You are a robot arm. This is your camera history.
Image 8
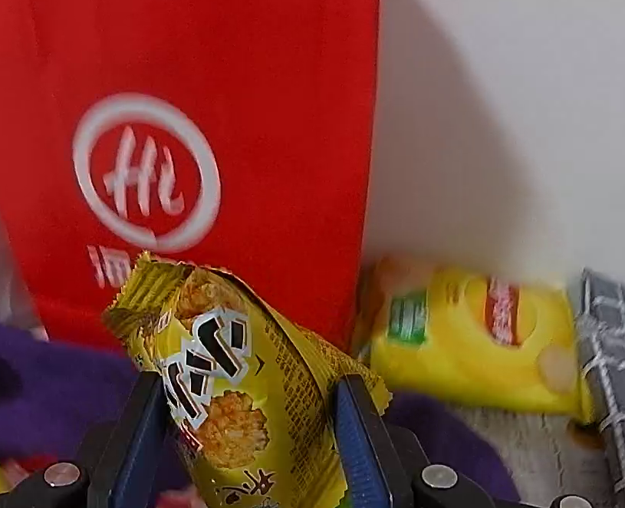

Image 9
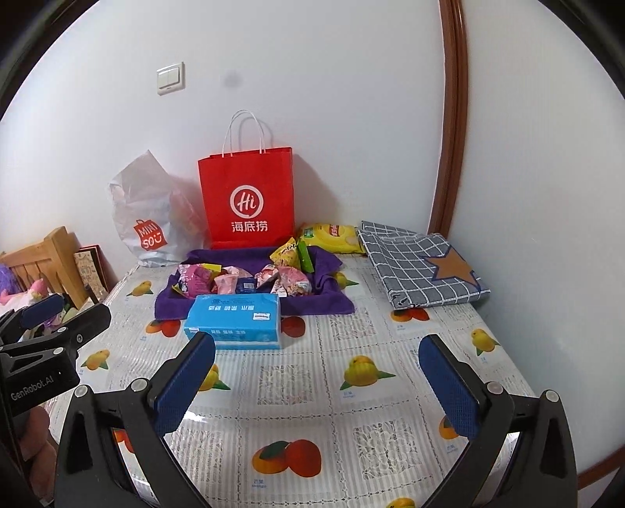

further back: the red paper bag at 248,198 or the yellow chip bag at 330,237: The yellow chip bag.
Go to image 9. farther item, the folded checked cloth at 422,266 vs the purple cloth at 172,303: The folded checked cloth.
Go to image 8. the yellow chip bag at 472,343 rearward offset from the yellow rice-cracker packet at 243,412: 212 mm.
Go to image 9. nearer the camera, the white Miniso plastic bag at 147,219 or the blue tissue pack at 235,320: The blue tissue pack.
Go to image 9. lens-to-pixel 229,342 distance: 355 mm.
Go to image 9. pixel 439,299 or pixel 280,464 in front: Pixel 280,464.
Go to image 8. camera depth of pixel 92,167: 226 mm.
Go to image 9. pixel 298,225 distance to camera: 713 mm.
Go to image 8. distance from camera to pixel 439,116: 303 mm.
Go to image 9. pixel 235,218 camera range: 571 mm.
